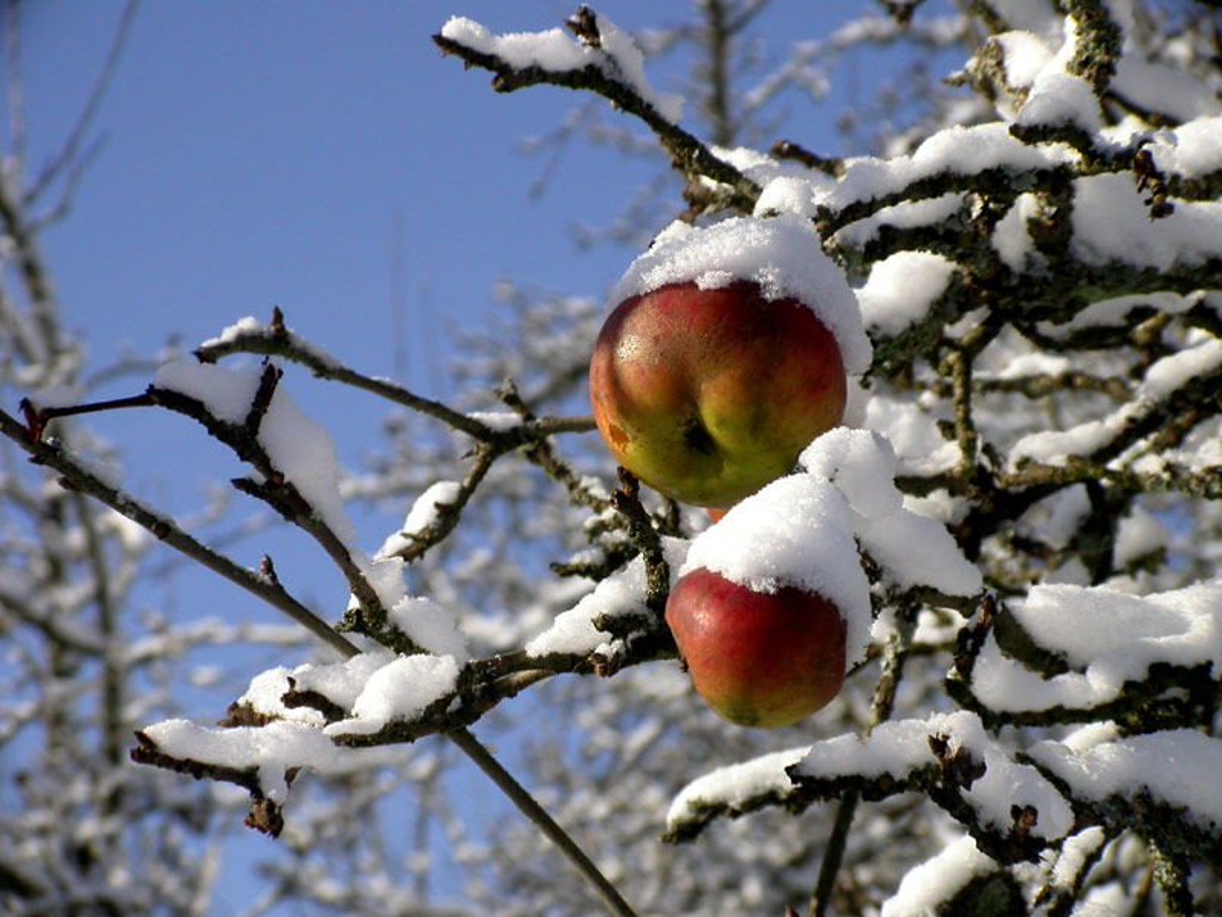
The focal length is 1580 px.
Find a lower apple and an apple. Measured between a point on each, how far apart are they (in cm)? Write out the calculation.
Lower apple: at (756, 648), depth ≈ 41.3 cm
Apple: at (712, 387), depth ≈ 46.7 cm
Difference in the image plane ≈ 7.1 cm
Depth difference = 46.7 − 41.3 = 5.4 cm
Distance = √(difference in the image plane² + depth difference²) = √(7.1² + 5.4²) = 8.9 cm
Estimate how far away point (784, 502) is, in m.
0.425
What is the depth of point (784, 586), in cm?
41.3
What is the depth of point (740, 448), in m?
0.477
